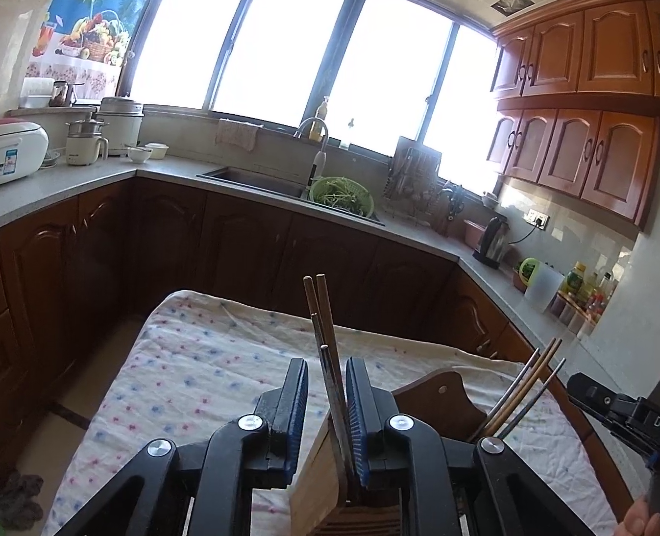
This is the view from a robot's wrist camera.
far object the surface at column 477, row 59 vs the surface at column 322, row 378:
the surface at column 477, row 59
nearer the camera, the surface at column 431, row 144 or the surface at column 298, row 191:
the surface at column 298, row 191
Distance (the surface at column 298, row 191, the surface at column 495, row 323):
105 centimetres
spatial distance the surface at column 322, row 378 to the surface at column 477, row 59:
215 centimetres
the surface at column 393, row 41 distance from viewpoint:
147 centimetres
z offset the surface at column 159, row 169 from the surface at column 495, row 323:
20 centimetres
